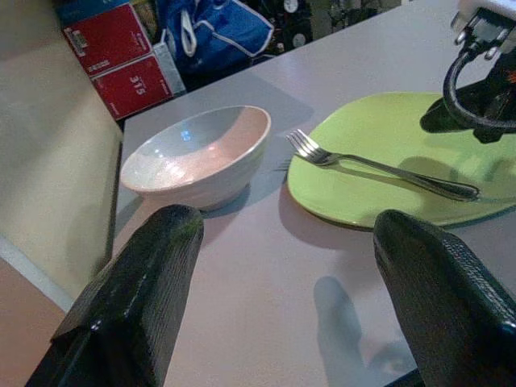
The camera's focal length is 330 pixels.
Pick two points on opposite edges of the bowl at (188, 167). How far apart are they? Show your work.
Actual size: about 13.1 cm
Edges: (130, 190), (270, 135)
Apparent size = sqrt((270 - 130)^2 + (190 - 135)^2) = 150 px
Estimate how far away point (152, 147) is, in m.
0.370
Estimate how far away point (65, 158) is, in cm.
42.1
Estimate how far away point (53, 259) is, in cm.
30.2
